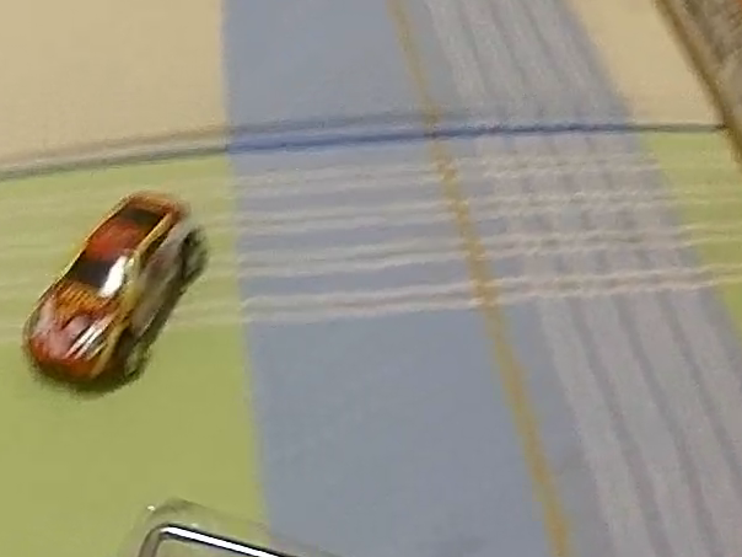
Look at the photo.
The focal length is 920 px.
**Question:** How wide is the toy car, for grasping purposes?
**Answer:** 3.0 centimeters

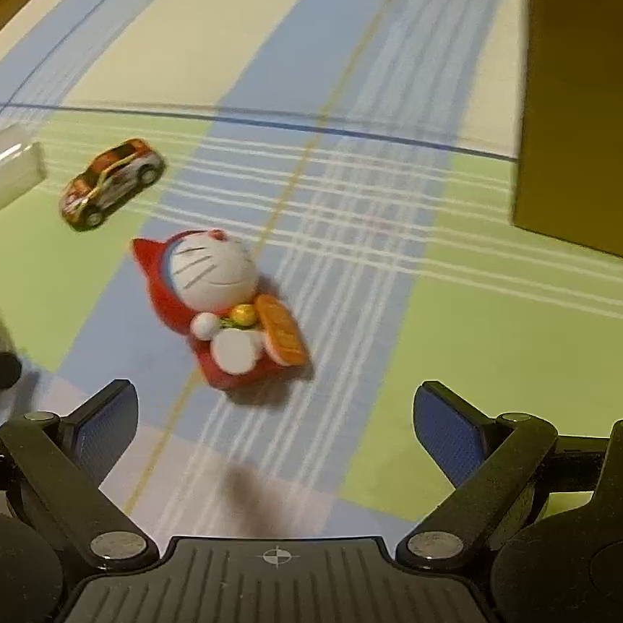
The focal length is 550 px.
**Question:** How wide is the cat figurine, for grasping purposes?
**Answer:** 3.9 centimeters

